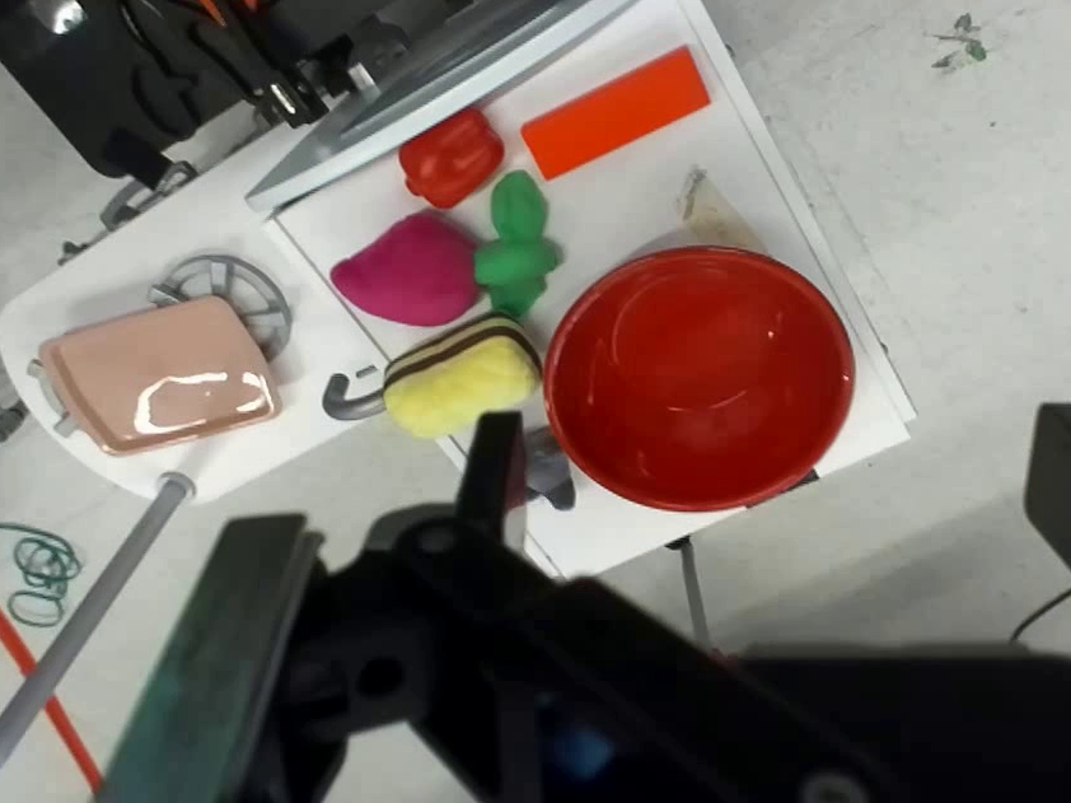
In this image, is the orange block seen at 617,113 narrower than 3 in? Answer yes or no.
yes
How far from the red pepper seen at 453,158 is the striped yellow toy seen at 462,383? [inches]
That's roughly 4.7 in.
In terms of depth, which comes first from the camera: the bowl seen at 697,377 or the orange block seen at 617,113?
I'd say the orange block.
How long is the orange block seen at 617,113 physically? [inches]
3.5 in or so.
Give me the depth of the striped yellow toy seen at 462,383. [inches]
Its depth is about 19.2 in.
Measure the straight-line distance from the bowl seen at 697,377 to the orange block seen at 617,113. [inches]
Around 6.4 in.
